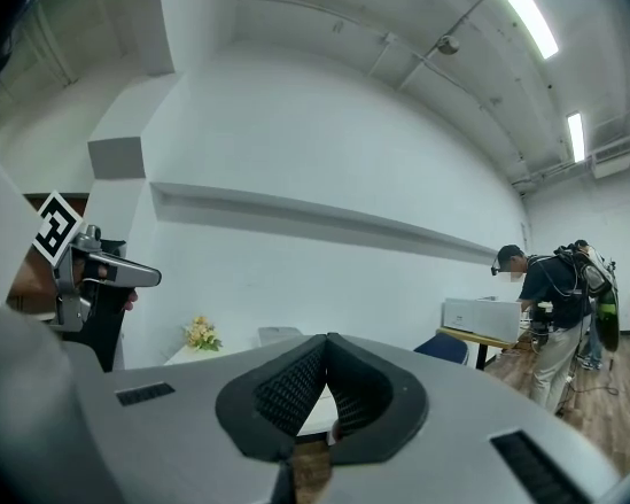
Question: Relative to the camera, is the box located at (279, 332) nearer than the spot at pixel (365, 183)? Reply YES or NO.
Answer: YES

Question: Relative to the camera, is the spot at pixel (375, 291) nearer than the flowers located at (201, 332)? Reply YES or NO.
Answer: NO

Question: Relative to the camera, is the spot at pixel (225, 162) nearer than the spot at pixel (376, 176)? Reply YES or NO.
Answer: YES

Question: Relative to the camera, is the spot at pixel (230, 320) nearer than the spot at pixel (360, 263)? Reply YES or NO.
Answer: YES

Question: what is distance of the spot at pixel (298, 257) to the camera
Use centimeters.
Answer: 95.3

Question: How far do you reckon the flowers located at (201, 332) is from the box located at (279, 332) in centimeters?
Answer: 34.1

